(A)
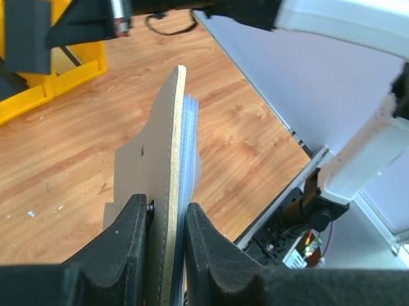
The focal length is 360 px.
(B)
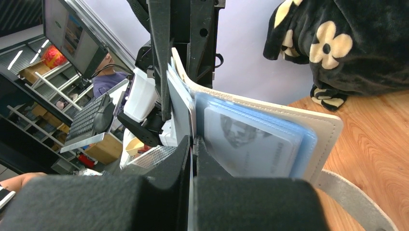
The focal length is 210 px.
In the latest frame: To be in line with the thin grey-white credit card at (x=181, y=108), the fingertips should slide 1 centimetre to the left.
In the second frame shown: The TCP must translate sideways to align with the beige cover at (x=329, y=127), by 7 centimetres to the right.
